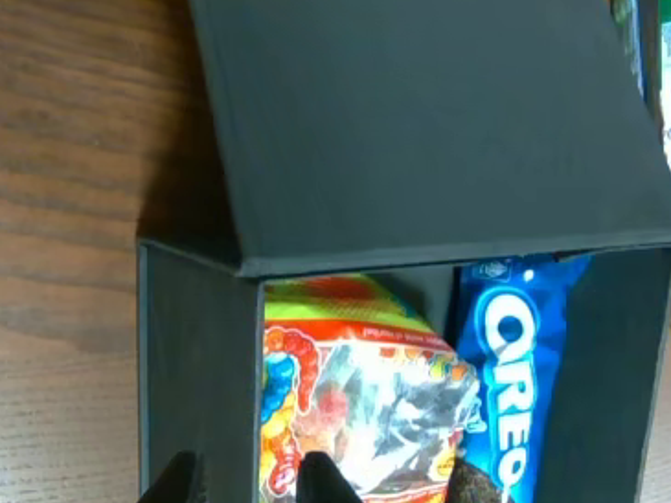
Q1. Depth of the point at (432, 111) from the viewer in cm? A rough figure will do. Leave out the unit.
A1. 19

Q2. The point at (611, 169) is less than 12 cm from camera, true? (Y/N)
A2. N.

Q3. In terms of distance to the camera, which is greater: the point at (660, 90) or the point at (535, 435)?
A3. point at (660, 90)

